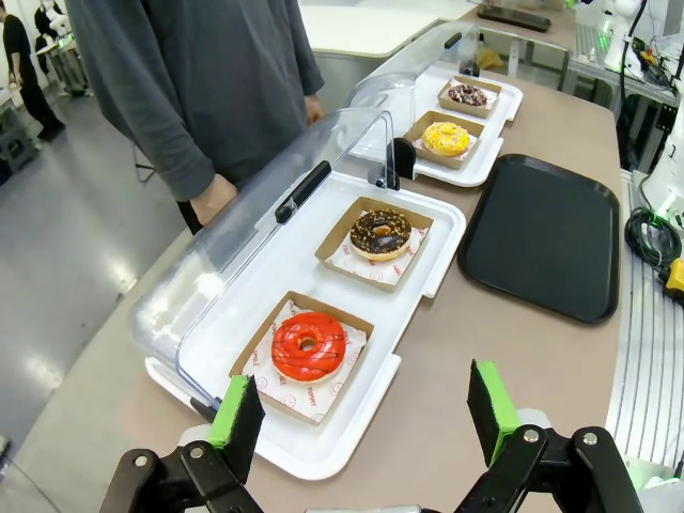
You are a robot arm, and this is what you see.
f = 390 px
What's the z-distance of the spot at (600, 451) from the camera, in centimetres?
About 7.9 centimetres
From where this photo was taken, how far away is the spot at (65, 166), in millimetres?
About 2477 millimetres
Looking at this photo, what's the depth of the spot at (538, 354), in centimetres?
About 45.8 centimetres
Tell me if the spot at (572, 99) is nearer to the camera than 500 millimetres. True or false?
False
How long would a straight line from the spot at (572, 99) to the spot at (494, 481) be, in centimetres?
About 112.1 centimetres
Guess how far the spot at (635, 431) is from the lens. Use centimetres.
About 47.7 centimetres
